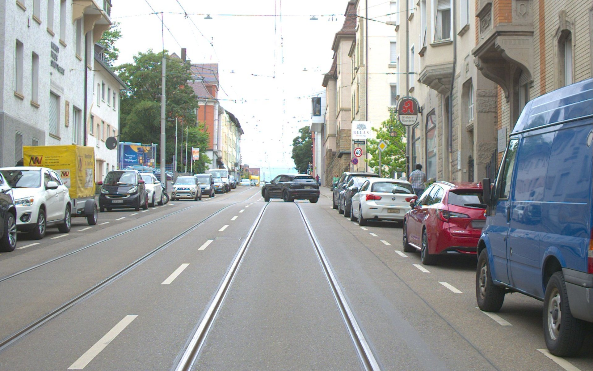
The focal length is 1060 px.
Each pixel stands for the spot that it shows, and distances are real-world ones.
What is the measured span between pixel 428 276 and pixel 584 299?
26.2 feet

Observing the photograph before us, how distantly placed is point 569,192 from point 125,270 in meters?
8.73

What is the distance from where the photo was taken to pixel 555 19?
23.6 m

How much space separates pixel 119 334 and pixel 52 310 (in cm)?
181

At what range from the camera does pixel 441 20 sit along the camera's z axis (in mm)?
36493

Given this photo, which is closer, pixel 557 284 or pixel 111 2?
pixel 557 284

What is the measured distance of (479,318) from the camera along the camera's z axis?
37.1 ft

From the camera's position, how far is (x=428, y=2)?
4422cm

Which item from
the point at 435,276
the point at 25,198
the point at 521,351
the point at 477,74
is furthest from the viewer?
the point at 477,74

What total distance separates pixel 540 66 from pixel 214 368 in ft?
59.3

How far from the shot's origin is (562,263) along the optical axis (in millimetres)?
9231

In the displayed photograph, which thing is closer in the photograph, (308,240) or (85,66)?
(308,240)

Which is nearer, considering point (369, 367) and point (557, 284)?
point (369, 367)

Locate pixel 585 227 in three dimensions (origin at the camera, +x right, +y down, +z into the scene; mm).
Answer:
(2308, 360, 8384)

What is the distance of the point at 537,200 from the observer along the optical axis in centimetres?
995

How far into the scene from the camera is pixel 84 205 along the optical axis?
27627mm

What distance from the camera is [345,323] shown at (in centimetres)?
1072

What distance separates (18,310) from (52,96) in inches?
1180

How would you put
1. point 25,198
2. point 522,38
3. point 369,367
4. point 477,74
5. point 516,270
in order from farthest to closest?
1. point 477,74
2. point 522,38
3. point 25,198
4. point 516,270
5. point 369,367

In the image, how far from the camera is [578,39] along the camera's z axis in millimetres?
22288

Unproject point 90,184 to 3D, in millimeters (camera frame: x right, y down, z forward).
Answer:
(-5426, 66, 28180)

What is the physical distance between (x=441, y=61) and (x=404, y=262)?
19108 mm

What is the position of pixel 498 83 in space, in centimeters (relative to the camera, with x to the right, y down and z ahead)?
(612, -290, 3167)
